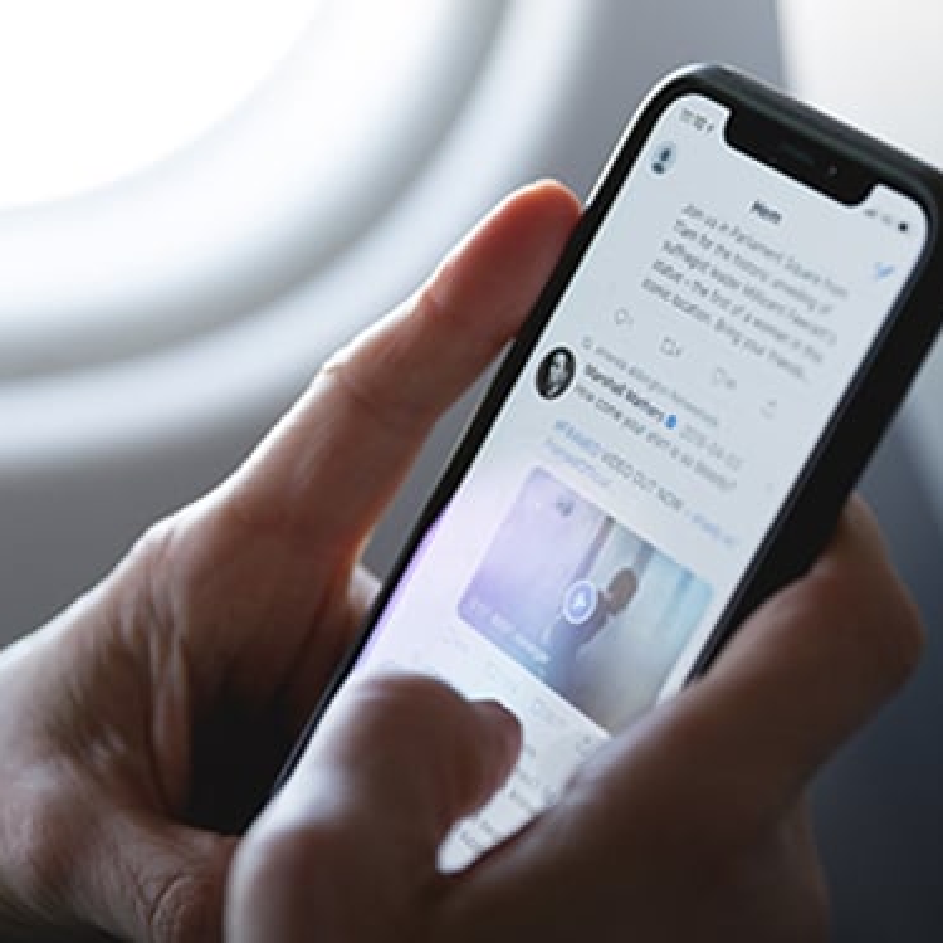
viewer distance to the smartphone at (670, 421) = 19 inches
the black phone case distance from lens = 18 inches
